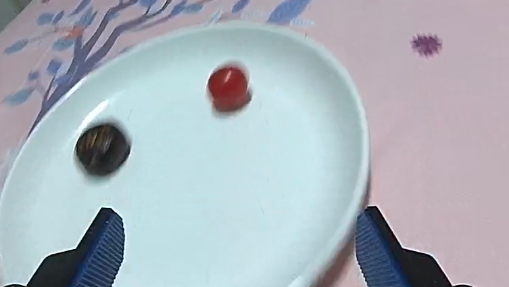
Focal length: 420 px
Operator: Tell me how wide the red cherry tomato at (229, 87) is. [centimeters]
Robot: 2.8
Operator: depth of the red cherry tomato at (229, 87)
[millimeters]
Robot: 285
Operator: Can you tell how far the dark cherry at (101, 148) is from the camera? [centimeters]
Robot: 28.2
